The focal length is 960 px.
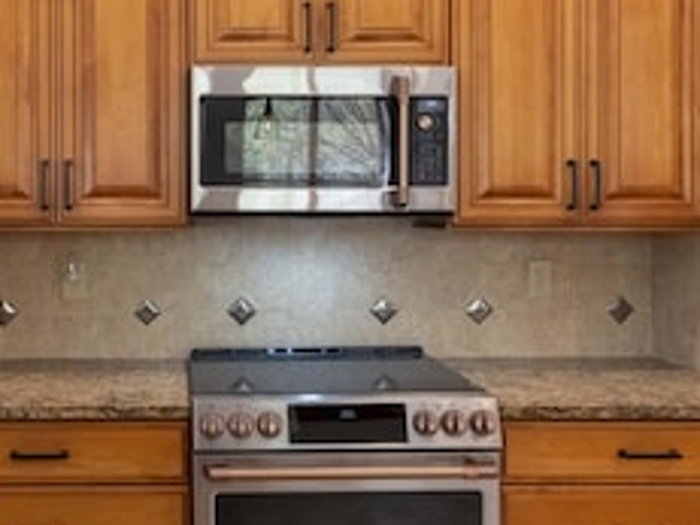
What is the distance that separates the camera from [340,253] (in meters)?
3.18

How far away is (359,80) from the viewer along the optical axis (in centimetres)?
278

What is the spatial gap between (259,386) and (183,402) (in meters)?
0.22

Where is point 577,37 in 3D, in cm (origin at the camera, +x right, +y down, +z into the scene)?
(64, -65, 293)

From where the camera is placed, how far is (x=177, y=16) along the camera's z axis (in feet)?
8.87

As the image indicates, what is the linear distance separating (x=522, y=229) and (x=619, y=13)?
0.68 metres

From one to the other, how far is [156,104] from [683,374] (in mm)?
1753

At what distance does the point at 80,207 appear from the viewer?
8.82 feet

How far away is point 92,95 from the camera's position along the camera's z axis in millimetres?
2668

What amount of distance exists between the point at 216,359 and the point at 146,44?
101 centimetres

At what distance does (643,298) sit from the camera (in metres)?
3.39

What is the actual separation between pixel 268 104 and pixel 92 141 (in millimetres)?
517

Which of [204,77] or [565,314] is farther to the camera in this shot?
[565,314]

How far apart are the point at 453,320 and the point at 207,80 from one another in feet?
3.82

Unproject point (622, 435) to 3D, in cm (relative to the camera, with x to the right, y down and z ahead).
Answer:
(67, 44, 265)

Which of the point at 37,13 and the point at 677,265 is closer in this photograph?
the point at 37,13

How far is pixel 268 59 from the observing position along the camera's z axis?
2.77 m

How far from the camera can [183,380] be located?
2729 millimetres

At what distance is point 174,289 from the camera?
308 centimetres

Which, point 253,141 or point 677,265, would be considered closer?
point 253,141

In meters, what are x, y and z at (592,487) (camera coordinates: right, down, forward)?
(0.59, 0.57, 2.64)
